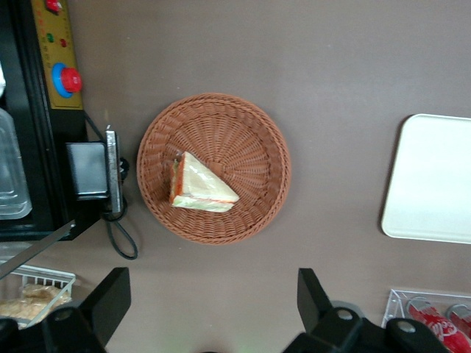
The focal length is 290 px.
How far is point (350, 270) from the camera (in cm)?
65.0
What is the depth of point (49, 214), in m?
0.48
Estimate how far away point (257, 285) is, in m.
0.66
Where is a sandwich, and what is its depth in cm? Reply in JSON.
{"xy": [199, 189], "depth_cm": 50.0}
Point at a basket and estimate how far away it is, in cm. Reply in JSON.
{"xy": [229, 134], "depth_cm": 56.2}
